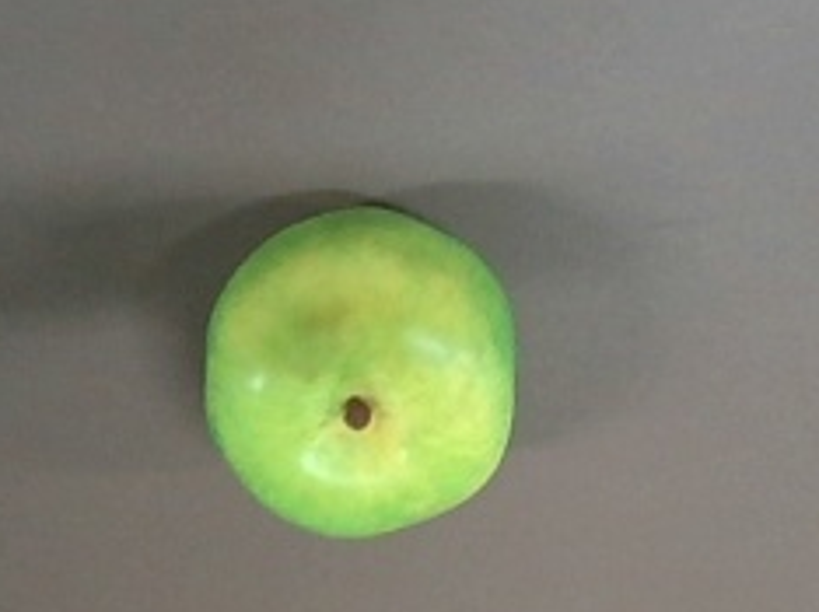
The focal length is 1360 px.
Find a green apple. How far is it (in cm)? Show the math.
Location: (365, 326)
Endpoints: (360, 208), (360, 536)
Span in the image = 536 - 208 = 328 px
Real span ~ 8.2 cm
Depth = focal length * real span / span in the image = 1360 * 8.2 / 328 = 34.0 cm
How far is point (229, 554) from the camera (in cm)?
41.5
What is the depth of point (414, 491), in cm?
33.2
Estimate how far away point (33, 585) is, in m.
0.416
